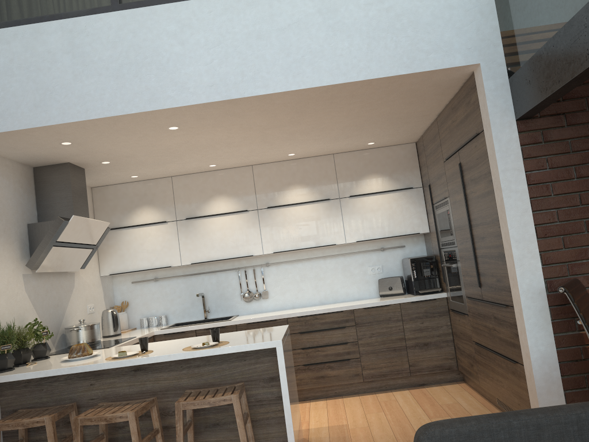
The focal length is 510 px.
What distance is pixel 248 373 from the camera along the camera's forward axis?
11.0 feet

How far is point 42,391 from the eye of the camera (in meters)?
3.39

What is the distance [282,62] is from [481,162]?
4.90ft

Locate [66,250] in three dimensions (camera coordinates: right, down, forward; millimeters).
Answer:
(-1898, 242, 4245)

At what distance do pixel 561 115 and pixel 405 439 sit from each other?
238cm

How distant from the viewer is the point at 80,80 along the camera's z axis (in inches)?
131

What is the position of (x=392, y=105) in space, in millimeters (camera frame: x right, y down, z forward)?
(746, -881, 3879)

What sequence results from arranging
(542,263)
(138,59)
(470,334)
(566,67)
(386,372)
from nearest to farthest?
(566,67) → (542,263) → (138,59) → (470,334) → (386,372)

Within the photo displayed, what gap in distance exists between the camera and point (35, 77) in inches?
132

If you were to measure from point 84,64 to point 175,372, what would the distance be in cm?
211

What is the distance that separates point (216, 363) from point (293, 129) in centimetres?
195

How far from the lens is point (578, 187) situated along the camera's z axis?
314cm

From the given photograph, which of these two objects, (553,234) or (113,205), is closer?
(553,234)

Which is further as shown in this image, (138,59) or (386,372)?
(386,372)

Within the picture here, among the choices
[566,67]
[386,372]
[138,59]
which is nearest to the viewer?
[566,67]

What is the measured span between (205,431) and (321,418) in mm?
1288

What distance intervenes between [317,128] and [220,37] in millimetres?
1240

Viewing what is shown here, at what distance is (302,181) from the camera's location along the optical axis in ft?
17.5

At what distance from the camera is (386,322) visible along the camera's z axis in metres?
4.90

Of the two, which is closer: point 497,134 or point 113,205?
point 497,134

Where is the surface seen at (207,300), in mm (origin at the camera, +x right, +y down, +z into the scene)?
(-952, 870, 5572)

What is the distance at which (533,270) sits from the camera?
311cm

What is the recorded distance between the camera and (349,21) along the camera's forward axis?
10.8 ft
